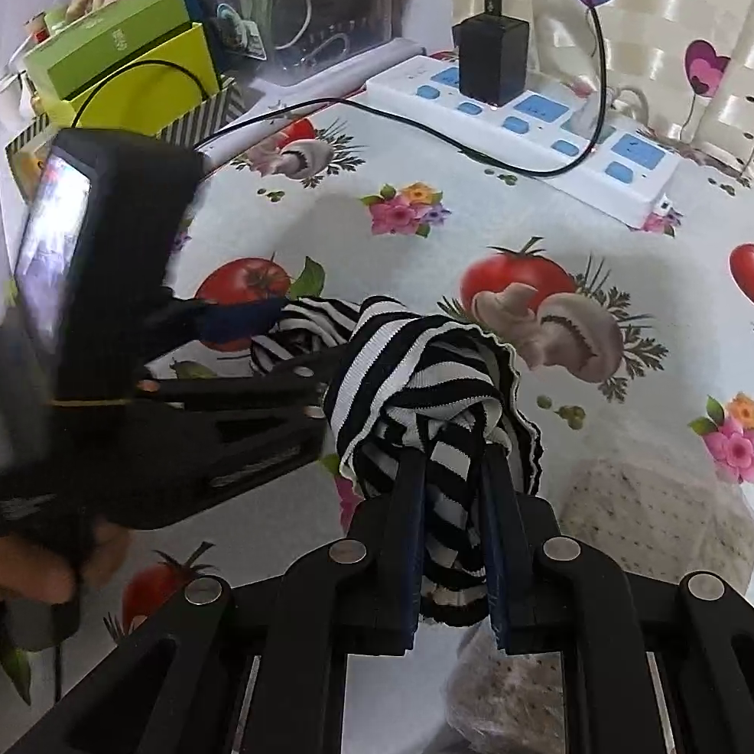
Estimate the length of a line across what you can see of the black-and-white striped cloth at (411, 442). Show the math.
Actual size ≈ 5.1 cm
Endpoints: (354, 482), (515, 373)
Size in pixels = √((515 - 354)² + (482 - 373)²) = 194 px
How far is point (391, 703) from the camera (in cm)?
15.2
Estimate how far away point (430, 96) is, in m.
0.337
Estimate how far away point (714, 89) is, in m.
0.296
